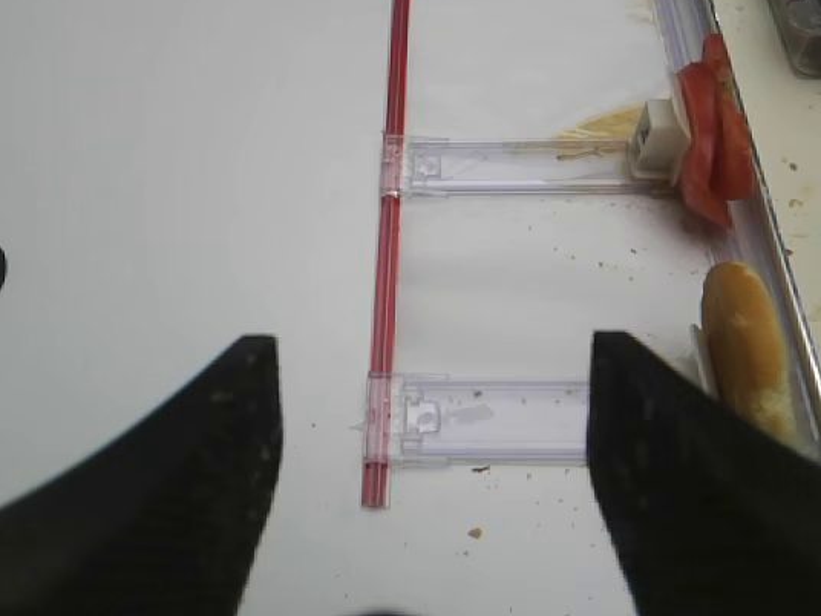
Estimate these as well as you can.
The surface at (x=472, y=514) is 0.0 inches above the table.
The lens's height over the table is 13.0 inches.
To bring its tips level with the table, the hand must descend 8.4 inches.
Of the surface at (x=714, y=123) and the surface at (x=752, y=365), the surface at (x=752, y=365) is higher.
